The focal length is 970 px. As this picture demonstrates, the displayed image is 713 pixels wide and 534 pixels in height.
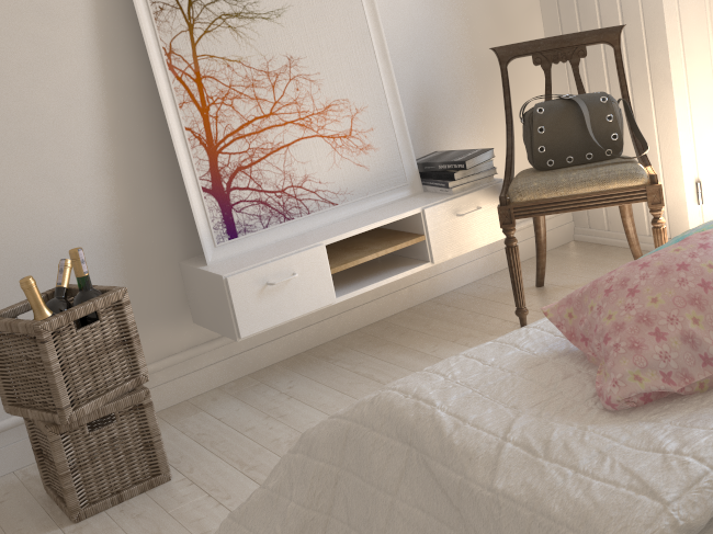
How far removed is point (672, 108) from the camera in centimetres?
344

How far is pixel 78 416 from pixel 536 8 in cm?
241

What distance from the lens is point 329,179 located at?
10.6 ft

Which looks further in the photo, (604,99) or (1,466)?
(604,99)

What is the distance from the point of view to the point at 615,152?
3.15m

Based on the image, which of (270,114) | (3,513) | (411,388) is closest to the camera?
(411,388)

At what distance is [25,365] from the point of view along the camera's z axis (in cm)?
249

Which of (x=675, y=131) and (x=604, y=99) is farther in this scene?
(x=675, y=131)

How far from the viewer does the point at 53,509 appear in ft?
8.63

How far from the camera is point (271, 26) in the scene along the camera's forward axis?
311 cm

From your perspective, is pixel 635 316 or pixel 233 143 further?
pixel 233 143

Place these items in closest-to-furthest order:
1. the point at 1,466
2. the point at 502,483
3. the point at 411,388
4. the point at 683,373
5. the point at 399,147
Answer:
the point at 502,483
the point at 683,373
the point at 411,388
the point at 1,466
the point at 399,147

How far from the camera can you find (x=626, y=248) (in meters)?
3.82

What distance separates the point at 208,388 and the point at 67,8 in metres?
1.28

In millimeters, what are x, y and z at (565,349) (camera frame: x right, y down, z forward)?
(363, 142, 1681)

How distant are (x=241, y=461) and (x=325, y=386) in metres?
0.47

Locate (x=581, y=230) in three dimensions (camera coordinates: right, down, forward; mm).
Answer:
(944, -152, 4025)

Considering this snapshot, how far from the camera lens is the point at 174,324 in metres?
3.15

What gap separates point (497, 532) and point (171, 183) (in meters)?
2.05

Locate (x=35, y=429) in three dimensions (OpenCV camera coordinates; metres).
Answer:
(-0.86, 0.43, 2.64)

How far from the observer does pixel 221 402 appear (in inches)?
122

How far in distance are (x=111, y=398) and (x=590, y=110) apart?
1.73m

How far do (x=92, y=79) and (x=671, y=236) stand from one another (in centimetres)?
217
